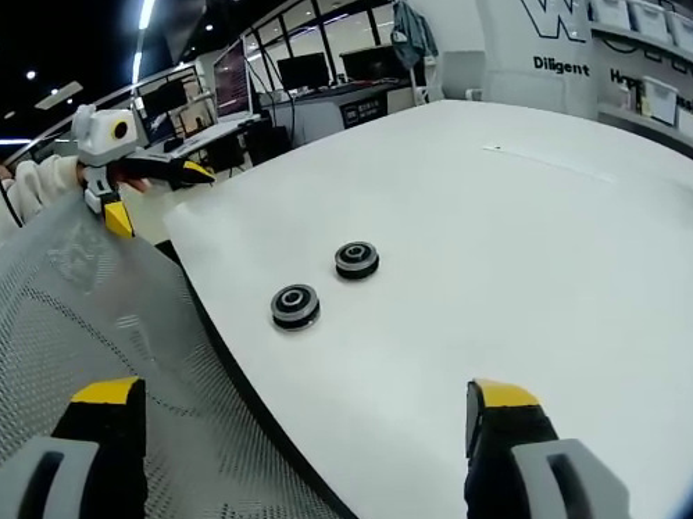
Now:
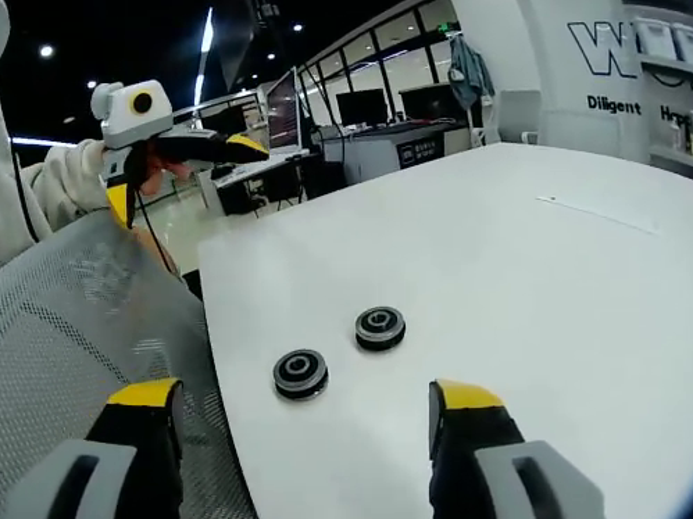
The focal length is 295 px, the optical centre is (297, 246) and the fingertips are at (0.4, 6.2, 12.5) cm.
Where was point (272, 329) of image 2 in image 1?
[256, 274]
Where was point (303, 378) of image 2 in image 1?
[298, 308]
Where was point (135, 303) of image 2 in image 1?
[117, 278]
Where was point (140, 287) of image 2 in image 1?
[120, 263]
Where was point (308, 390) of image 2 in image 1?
[304, 319]
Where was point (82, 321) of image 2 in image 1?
[73, 300]
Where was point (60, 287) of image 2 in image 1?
[50, 271]
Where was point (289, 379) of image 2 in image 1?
[285, 310]
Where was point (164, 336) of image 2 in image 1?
[143, 308]
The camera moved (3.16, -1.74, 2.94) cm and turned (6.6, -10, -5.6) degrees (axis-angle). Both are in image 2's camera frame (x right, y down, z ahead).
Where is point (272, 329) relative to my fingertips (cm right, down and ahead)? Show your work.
Same point in image 1: (256, 274)
Lens distortion: small
Without the rotation = (256, 274) rotated by (-6.6, 10, 5.6) degrees = (303, 307)
Shift in x = 303 − 272 = 31 px
Pixels from centre = 303 − 297 = 6 px
Depth = (focal length × move right − pixels from centre × move ahead) / shift = (295 × 3.16 − 6 × 2.94) / 31 = (932.2 − 17.64) / 31 = 914.56 / 31 = 29.5 cm
Right of the camera ≈ -2.6 cm
Down from the camera ≈ 8.6 cm
Offset = (right, down, depth) − fingertips = (-2.6, 8.6, 29.5) − (0.4, 6.2, 12.5) = (-3.0, 2.4, 17.0) cm
Would the fingertips close on that exact spot? no
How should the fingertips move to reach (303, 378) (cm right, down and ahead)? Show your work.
Same point in image 1: (298, 308)
Lens distortion: small
Without the rotation = (298, 308) rotated by (-6.6, 10, 5.6) degrees = (343, 348)
Shift in x = 343 − 303 = 40 px
Pixels from centre = 343 − 297 = 46 px
Depth = (focal length × move right − pixels from centre × move ahead) / shift = (295 × 3.16 − 46 × 2.94) / 40 = (932.2 − 135.24) / 40 = 796.96 / 40 = 19.9 cm
Right of the camera ≈ 0.4 cm
Down from the camera ≈ 9.6 cm
Offset = (right, down, depth) − fingertips = (0.4, 9.6, 19.9) − (0.4, 6.2, 12.5) = (0.0, 3.4, 7.4) cm
Would the fingertips close on that exact spot? no
